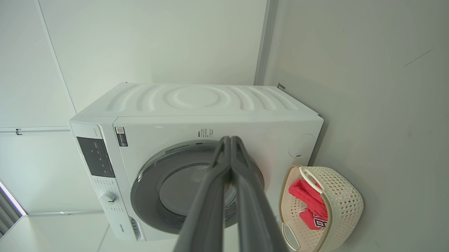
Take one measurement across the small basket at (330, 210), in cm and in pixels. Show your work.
Actual size ≈ 26.5 cm
Opposite edges: (279, 206), (361, 213)
Apparent size = √((361 - 279)² + (213 - 206)²) = 82 px
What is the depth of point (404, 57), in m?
0.361
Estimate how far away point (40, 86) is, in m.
0.888
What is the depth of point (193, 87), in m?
0.802
